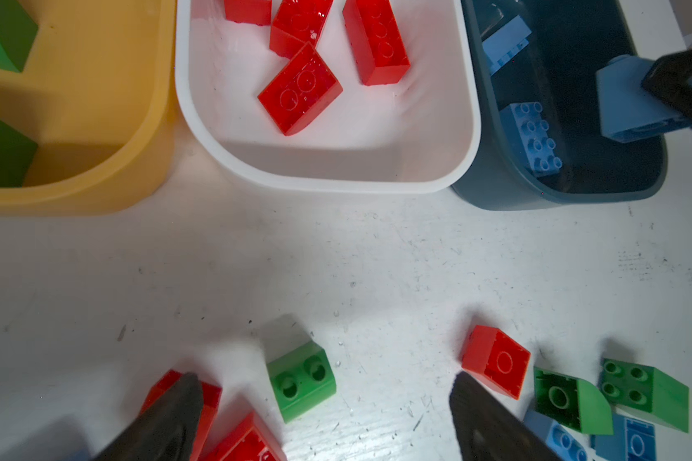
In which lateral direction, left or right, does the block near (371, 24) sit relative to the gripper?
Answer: For the block near (371, 24), it's right.
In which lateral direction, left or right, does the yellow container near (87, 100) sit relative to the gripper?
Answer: For the yellow container near (87, 100), it's left.
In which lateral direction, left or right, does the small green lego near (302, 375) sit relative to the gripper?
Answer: For the small green lego near (302, 375), it's left.
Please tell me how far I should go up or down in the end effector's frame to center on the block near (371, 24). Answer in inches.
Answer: The gripper's vertical error to the block near (371, 24), expressed in its own frame, is 4.7 inches up.
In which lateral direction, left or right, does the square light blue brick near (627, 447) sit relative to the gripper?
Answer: For the square light blue brick near (627, 447), it's right.
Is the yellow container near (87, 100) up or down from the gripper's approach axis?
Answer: In the gripper's own frame, pointing straight at the yellow container near (87, 100) requires the gripper to move up.
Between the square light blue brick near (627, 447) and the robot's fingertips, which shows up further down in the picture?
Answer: The square light blue brick near (627, 447) is further down in the picture.
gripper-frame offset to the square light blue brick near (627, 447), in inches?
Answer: The hand-frame displacement from the fingertips to the square light blue brick near (627, 447) is 8.7 inches right, 5.4 inches down and 1.9 inches forward.
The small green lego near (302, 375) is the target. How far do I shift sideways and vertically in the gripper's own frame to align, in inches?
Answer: In the end effector's frame, pointing the fingers straight at the small green lego near (302, 375) calls for a shift of 0.4 inches left and 1.7 inches down.
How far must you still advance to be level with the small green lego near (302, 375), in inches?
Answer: 1.4 inches or so.
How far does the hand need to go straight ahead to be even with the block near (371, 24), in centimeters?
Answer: 18.9 centimeters in the pointing direction.
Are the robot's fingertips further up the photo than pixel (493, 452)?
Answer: Yes.
